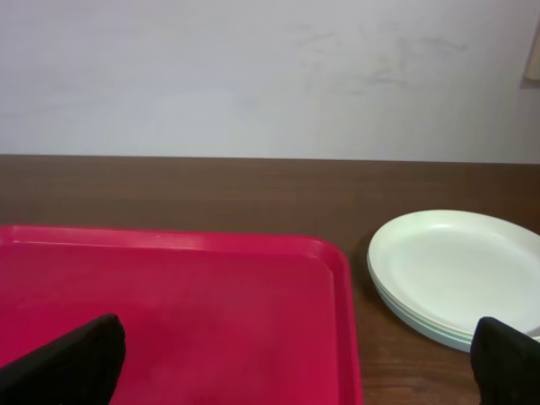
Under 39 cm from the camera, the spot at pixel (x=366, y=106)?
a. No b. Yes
a

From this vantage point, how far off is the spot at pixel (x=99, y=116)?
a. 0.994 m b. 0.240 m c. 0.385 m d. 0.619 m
d

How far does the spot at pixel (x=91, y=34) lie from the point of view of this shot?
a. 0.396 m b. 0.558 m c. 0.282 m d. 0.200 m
b

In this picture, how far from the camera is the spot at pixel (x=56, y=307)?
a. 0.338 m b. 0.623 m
a

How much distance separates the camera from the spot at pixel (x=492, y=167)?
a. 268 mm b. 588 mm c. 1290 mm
b

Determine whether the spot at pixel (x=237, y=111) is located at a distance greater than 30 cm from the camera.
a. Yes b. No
a

